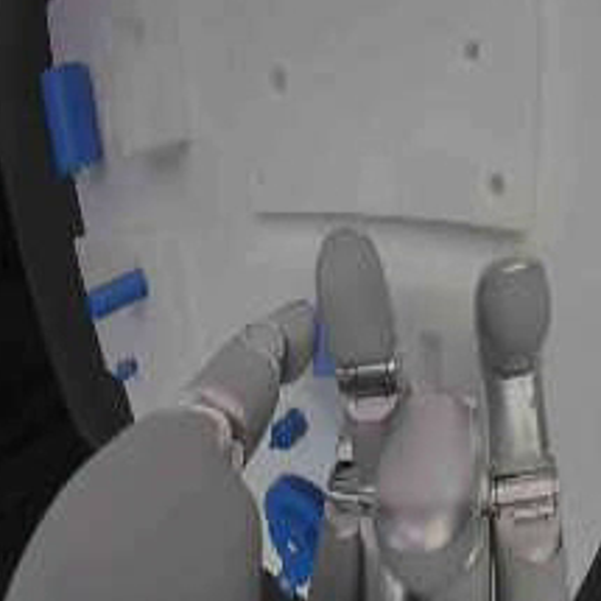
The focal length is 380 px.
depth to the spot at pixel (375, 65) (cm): 11.0
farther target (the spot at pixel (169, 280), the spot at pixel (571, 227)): spot at pixel (169, 280)
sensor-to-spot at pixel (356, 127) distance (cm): 12.0
